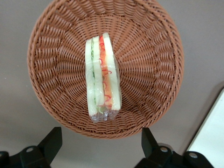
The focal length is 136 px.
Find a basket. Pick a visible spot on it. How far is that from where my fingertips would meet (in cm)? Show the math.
Where the fingertips would meet: pixel (102, 129), depth ≈ 16.3 cm
Basket: pixel (150, 63), depth ≈ 28.5 cm
Ahead = object depth − fingertip depth = 28.5 − 16.3 = 12.2 cm
Right of the fingertips ≈ 9.1 cm
Down from the fingertips ≈ -10.0 cm
Distance = √(ahead² + right² + down²) = √(12.2² + 9.1² + (-10.0)²) = 18.2 cm
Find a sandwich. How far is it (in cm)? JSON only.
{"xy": [103, 75], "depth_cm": 21.5}
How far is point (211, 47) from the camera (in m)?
0.28
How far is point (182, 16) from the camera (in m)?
0.27
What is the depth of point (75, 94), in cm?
31.5
